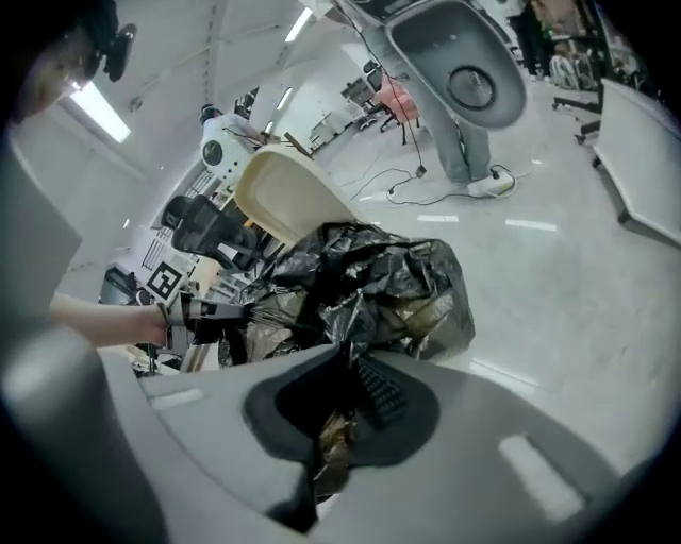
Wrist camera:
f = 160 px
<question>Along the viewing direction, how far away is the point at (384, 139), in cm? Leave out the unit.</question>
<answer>204.1</answer>
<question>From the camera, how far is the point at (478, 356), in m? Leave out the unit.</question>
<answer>0.367</answer>
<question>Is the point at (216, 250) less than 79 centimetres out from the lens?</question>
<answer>no</answer>
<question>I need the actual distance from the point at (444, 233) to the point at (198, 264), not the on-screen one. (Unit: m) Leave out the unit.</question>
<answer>2.399</answer>
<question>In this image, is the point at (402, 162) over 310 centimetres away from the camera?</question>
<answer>no</answer>
